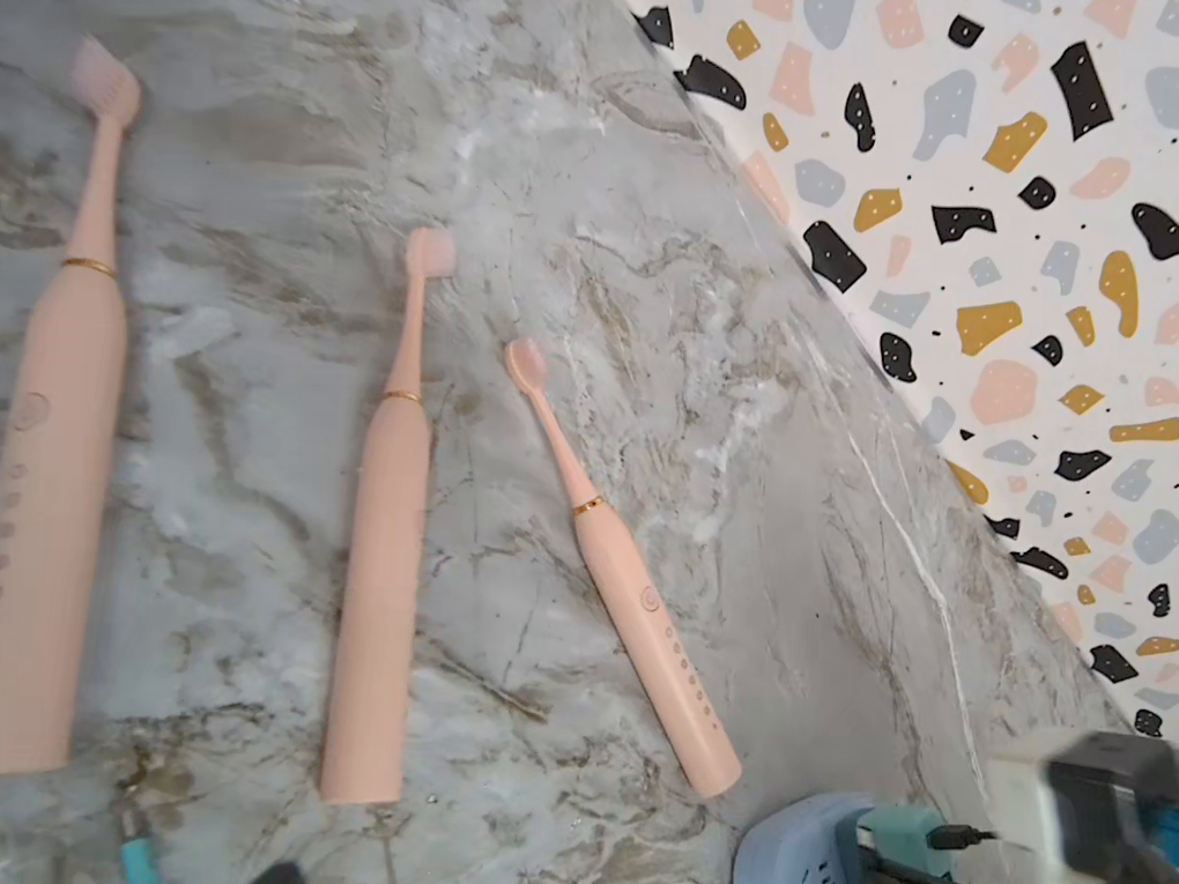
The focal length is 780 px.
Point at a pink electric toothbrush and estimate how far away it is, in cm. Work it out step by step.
Position in the image: (366, 725)
Opposite edges: (358, 803), (418, 229)
Apparent size = √((418 - 358)² + (803 - 229)²) = 577 px
Physical size ≈ 20.2 cm
Depth = focal length × physical size / apparent size = 780 × 20.2 / 577 = 27.3 cm
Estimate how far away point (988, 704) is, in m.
0.587
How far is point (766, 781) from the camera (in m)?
0.400
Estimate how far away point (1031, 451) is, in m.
0.661
